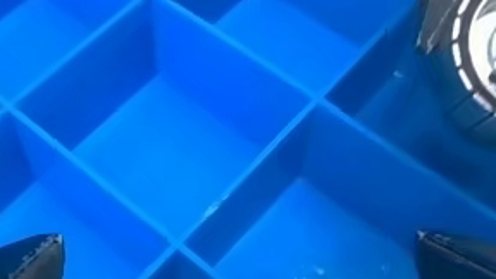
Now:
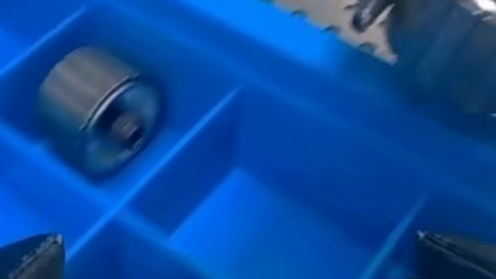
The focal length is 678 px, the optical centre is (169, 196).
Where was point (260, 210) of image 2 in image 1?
[278, 18]
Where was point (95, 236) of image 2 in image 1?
[129, 15]
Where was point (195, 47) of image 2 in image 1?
out of view
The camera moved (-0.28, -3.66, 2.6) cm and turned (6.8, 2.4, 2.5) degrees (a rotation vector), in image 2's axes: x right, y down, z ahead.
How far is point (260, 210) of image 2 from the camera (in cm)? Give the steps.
In image 1: (278, 18)
Lens distortion: small
Without the rotation = (278, 18) rotated by (-6.8, -2.4, -2.5) degrees = (241, 99)
Disparity in y = 99 − 210 = -111 px
Pixels from centre = 99 − 196 = -97 px
Depth = (focal length × move down − pixels from centre × move ahead) / disparity = (678 × (-3.66) − (-97) × 2.6) / (-111) = (-2481.48 − (-252.2)) / (-111) = -2229.28 / (-111) = 20.1 cm
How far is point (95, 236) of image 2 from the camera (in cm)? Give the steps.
In image 1: (129, 15)
Lens distortion: small
Without the rotation = (129, 15) rotated by (-6.8, -2.4, -2.5) degrees = (96, 101)
Disparity in y = 101 − 236 = -135 px
Pixels from centre = 101 − 196 = -95 px
Depth = (focal length × move down − pixels from centre × move ahead) / disparity = (678 × (-3.66) − (-95) × 2.6) / (-135) = (-2481.48 − (-247)) / (-135) = -2234.48 / (-135) = 16.6 cm
